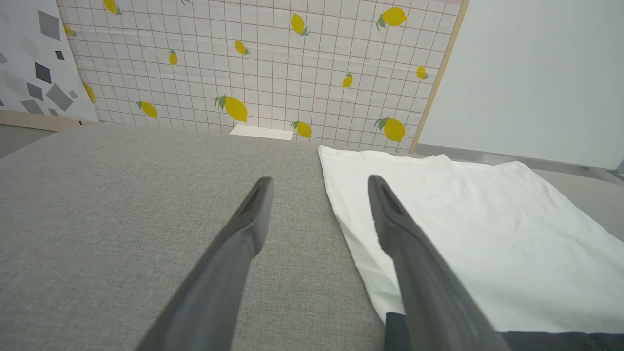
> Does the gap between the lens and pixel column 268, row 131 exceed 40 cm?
yes
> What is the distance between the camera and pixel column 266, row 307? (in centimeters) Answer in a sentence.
Seen from the camera, pixel column 266, row 307 lies at a depth of 16.9 cm.
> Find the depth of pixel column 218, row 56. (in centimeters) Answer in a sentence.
Measured from the camera, pixel column 218, row 56 is 76.1 cm away.
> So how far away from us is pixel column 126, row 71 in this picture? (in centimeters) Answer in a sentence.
Seen from the camera, pixel column 126, row 71 lies at a depth of 80.5 cm.
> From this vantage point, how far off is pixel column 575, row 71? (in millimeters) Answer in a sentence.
Relative to the camera, pixel column 575, row 71 sits at a depth of 860 mm.
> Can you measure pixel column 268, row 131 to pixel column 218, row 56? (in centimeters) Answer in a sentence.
Pixel column 268, row 131 and pixel column 218, row 56 sit about 28.5 cm from each other.
